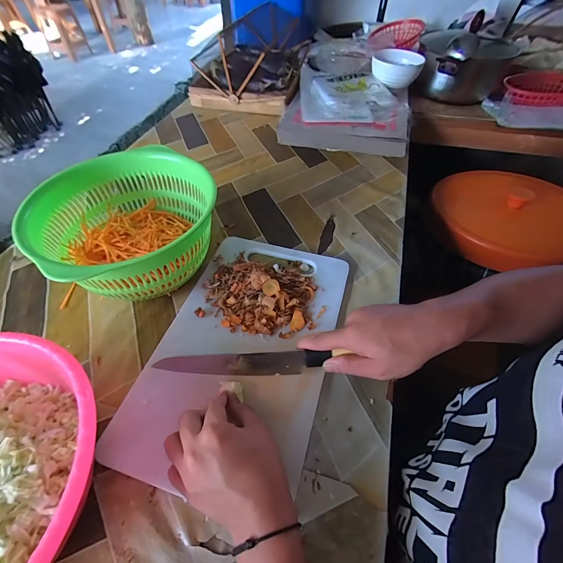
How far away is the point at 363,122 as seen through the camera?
67.1cm

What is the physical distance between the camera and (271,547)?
8.48 inches

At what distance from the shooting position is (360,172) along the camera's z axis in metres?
0.62

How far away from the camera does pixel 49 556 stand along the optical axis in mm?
191

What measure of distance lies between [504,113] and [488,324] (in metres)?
0.71

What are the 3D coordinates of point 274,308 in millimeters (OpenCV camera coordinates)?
(-9, 34, 384)

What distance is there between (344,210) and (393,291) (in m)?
0.19

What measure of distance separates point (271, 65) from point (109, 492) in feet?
3.12

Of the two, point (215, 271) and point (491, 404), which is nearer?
point (491, 404)

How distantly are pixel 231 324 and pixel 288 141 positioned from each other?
47.3 centimetres

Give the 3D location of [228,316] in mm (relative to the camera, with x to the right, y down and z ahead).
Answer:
(-68, 45, 389)

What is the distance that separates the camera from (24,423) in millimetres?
269

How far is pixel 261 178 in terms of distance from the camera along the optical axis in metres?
0.61

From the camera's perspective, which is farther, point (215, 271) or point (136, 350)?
point (215, 271)

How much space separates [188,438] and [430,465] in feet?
0.72

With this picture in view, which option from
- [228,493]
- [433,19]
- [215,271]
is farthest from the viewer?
[433,19]

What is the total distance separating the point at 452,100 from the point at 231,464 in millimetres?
958

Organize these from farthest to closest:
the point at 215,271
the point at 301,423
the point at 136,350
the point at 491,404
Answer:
the point at 215,271, the point at 136,350, the point at 301,423, the point at 491,404

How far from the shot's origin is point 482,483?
206mm

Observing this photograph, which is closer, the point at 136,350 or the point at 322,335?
the point at 322,335

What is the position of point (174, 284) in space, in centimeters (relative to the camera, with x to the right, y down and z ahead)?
(-13.5, 0.3, 38.3)

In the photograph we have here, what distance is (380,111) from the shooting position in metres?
0.70

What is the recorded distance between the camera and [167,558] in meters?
0.25
